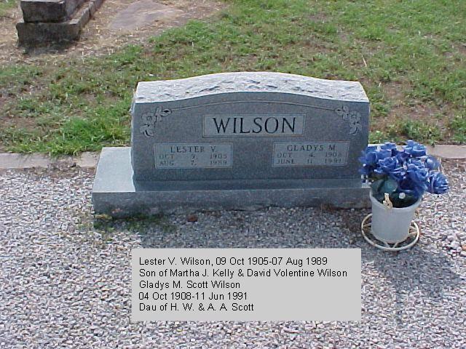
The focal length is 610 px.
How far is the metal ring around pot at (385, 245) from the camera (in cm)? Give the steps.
Edges: (360, 227), (419, 238)
Actual size ≈ 38.0 cm
Size in pixels = √((419 - 360)² + (238 - 227)²) = 60 px
Depth = focal length × actual size / size in pixels = 610 × 38.0 / 60 = 386.3 cm
